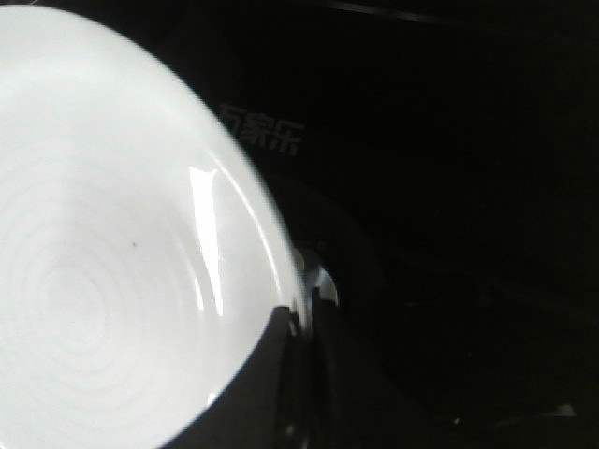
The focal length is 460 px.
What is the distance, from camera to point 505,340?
17.1cm

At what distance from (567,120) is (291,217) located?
11.5 cm

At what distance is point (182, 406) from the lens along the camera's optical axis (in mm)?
124

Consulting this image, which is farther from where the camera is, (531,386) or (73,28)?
(531,386)

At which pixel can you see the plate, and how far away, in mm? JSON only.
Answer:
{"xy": [103, 262], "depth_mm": 132}

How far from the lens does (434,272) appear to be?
0.182 meters

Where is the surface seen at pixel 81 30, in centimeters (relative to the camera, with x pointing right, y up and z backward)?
(-5.4, 4.6, -11.7)

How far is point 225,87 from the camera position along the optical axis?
222mm

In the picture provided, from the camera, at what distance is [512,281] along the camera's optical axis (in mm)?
174

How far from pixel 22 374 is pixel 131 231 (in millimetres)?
60

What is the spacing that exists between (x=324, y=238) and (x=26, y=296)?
0.110 meters

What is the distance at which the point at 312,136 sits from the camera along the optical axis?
204 millimetres

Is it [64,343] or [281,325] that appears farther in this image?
[64,343]

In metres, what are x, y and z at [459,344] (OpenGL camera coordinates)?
(0.061, -0.050, -0.176)

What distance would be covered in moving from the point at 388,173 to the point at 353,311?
59mm

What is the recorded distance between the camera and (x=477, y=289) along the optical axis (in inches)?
6.96

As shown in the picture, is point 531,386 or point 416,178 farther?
point 416,178

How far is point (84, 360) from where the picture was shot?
13.5 cm
